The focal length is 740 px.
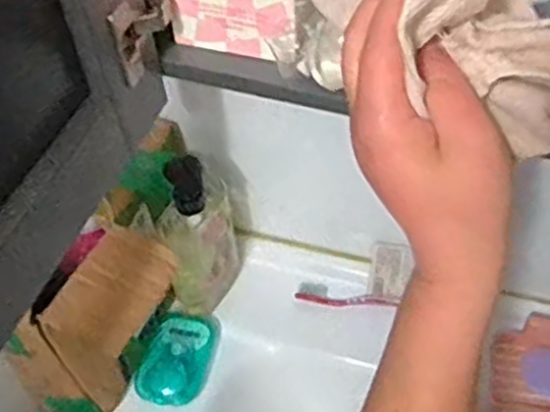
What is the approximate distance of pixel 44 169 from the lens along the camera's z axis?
470 mm

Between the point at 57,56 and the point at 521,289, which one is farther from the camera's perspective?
the point at 521,289

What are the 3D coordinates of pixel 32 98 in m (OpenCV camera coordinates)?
(-0.141, -0.064, 0.460)

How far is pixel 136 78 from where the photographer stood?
0.513 metres

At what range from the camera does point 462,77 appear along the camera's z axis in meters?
0.331

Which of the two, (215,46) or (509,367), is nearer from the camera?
(215,46)

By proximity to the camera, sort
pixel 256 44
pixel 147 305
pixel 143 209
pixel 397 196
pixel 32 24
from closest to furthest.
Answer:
1. pixel 397 196
2. pixel 32 24
3. pixel 256 44
4. pixel 147 305
5. pixel 143 209

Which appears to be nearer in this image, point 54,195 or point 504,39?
point 504,39

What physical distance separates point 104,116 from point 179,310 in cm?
32.9

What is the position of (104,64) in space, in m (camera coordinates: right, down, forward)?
(-0.106, -0.090, 0.484)

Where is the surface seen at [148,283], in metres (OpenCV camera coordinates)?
(-0.101, 0.063, 0.627)

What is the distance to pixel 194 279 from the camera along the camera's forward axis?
2.485 ft

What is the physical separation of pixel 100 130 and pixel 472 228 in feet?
0.884

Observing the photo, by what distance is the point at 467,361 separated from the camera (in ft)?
1.098

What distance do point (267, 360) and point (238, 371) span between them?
0.031 m

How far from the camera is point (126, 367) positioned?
0.754 m

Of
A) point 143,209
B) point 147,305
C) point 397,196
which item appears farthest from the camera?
point 143,209

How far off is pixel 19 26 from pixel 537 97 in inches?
11.73

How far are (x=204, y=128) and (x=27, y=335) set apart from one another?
0.241 meters

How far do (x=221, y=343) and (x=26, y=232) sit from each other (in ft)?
1.176

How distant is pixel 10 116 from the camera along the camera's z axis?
45.4 cm

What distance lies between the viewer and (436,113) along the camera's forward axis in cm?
32.5

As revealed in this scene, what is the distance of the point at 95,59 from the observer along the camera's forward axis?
478 millimetres
